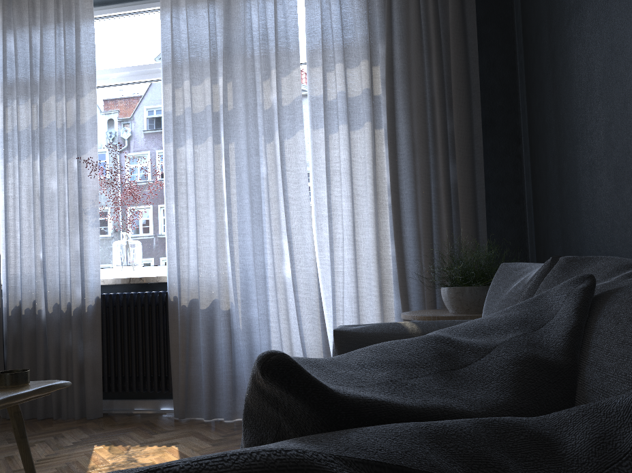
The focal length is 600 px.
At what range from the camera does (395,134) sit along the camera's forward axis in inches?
130

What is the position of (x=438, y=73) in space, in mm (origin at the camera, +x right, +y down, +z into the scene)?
(653, -875, 3263)

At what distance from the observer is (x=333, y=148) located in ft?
11.0

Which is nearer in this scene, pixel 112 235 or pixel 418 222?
pixel 418 222

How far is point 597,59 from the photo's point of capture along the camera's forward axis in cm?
187

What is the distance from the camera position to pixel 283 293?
10.9ft

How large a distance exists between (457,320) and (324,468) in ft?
6.24

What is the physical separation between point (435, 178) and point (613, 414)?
2919mm

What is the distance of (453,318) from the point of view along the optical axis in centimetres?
231

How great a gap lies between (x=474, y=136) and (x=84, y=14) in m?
2.47

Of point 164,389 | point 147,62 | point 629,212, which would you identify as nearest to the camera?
point 629,212

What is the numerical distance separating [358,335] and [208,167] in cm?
177

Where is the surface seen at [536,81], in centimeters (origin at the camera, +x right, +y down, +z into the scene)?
(104, -73, 288)

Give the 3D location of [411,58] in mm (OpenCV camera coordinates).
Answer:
(522, -973, 3340)

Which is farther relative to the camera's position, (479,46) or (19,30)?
(19,30)

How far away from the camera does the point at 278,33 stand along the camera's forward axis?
3.46m

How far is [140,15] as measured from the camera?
412 cm

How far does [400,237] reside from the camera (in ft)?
10.7

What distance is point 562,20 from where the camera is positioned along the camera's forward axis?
2.30 metres

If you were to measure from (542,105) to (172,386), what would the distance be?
8.18 ft

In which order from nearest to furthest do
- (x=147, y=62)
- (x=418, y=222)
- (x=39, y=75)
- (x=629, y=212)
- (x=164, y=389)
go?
(x=629, y=212), (x=418, y=222), (x=164, y=389), (x=39, y=75), (x=147, y=62)

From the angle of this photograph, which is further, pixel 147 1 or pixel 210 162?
pixel 147 1

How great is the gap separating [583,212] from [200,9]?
2.54 meters
